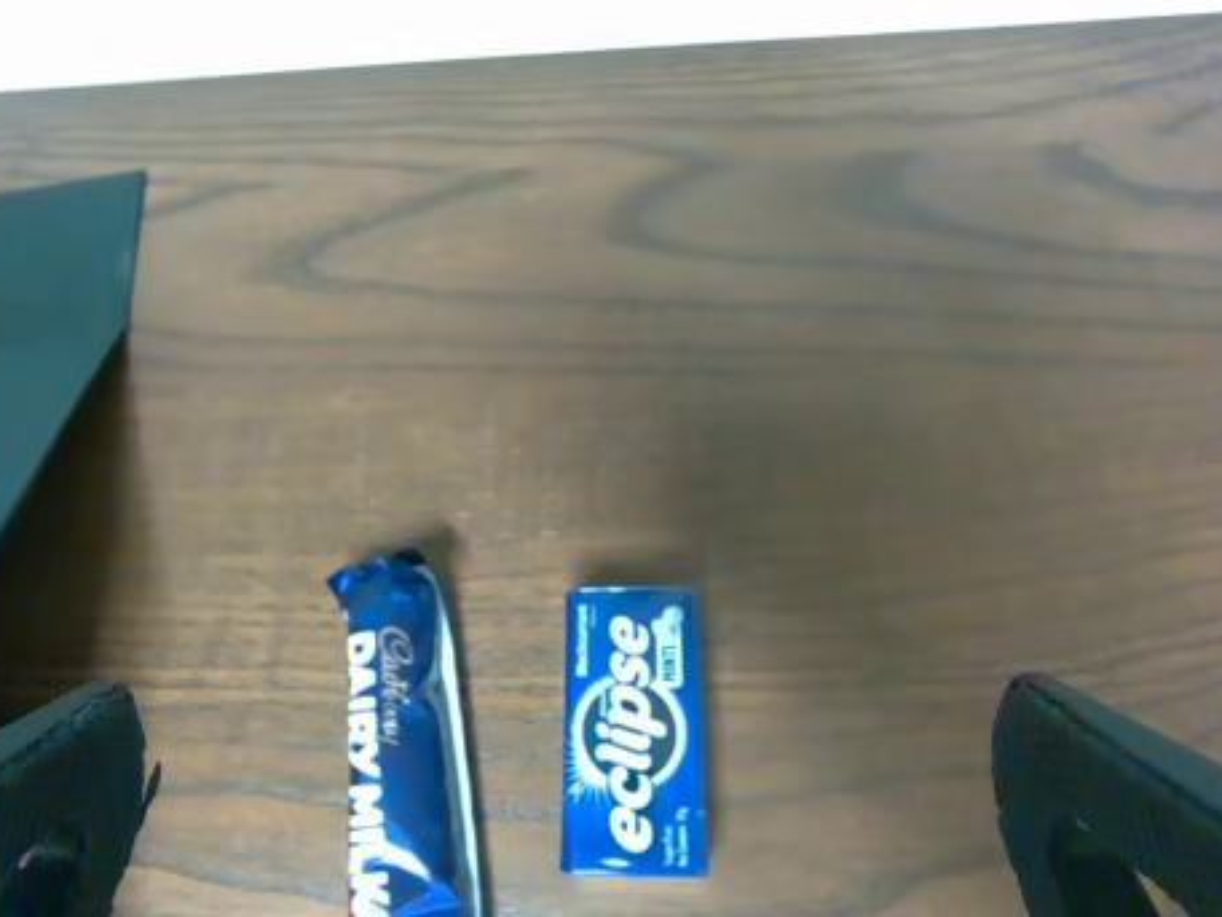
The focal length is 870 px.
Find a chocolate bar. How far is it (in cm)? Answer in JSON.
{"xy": [397, 757], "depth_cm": 24.1}
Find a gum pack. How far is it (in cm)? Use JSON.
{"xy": [636, 733], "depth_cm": 24.0}
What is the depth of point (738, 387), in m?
0.304
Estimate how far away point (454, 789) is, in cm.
25.1
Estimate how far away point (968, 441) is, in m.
0.289
